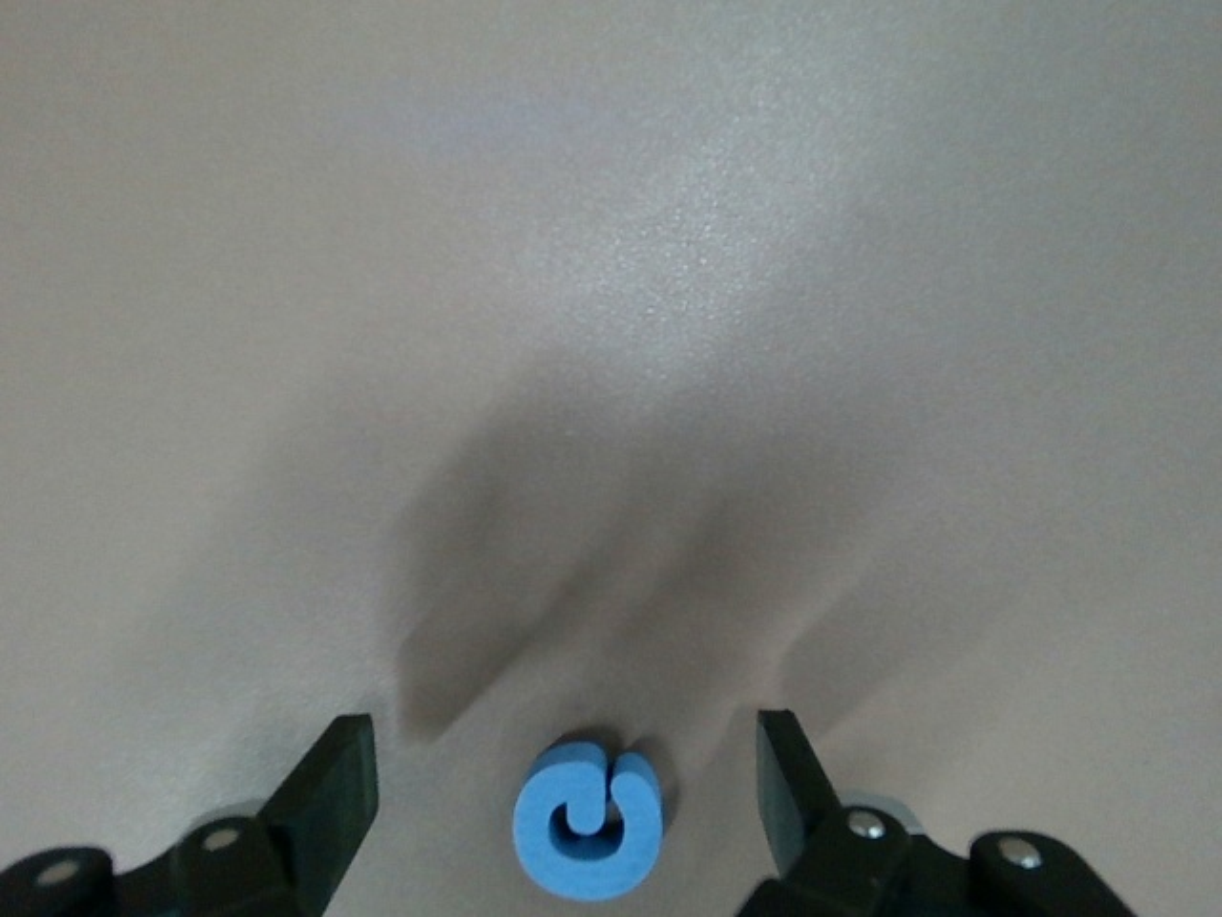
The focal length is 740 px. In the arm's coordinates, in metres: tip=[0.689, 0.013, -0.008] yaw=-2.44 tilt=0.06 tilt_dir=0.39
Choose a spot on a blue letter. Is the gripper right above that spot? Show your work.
Blue letter: pixel (589, 822)
Going straight down, the gripper lands at: (566, 730)
Offset right in the picture ≈ 0.005 m
Offset up in the picture ≈ -0.016 m
Picture right, in the arm's axes = (cos(yaw), sin(yaw)) = (cos(-2.44), sin(-2.44)) = (-0.764, -0.645)
Picture up, in the arm's axes = (-sin(yaw), cos(yaw)) = (0.645, -0.764)
Move = offset right × picture right + offset up × picture up = 0.005 × (-0.764, -0.645) + (-0.016) × (0.645, -0.764) = (-0.014, 0.009) m
Target = tip + move = (0.689, 0.013) + (-0.014, 0.009) = (0.675, 0.022) m
Distance to move = √((-0.014)² + 0.009²) = 0.017 m
Lined up (within 0.02 m)? 0.017 < 0.02, so yes
